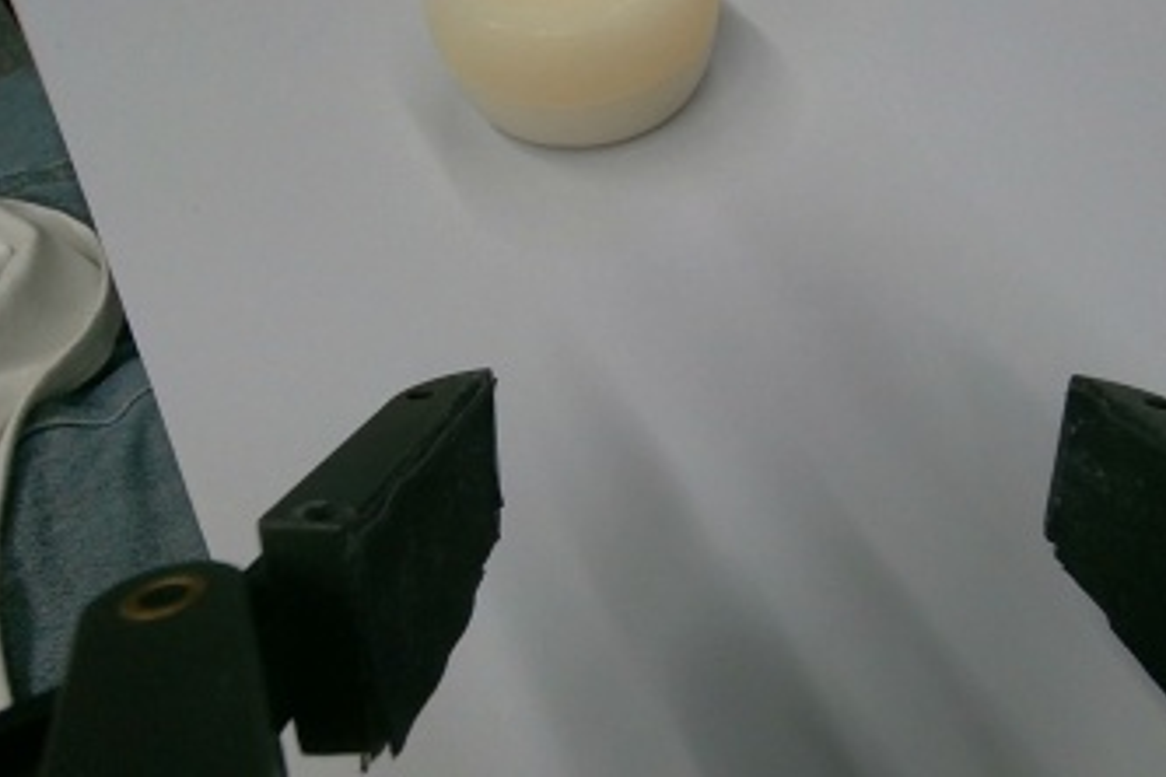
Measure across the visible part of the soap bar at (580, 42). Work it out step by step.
True size ≈ 6.0 cm
Edges: (435, 42), (712, 42)
Apparent size = 712 − 435 = 277 px
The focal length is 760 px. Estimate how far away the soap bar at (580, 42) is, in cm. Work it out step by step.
Depth = focal length × true size / apparent size = 760 × 6.0 / 277 = 16.5 cm
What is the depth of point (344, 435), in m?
0.151
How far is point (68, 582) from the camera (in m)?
0.233
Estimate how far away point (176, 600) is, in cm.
6.3
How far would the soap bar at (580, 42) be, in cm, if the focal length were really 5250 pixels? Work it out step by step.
Depth = focal length × true size / apparent size = 5250 × 6.0 / 277 = 113.7 cm
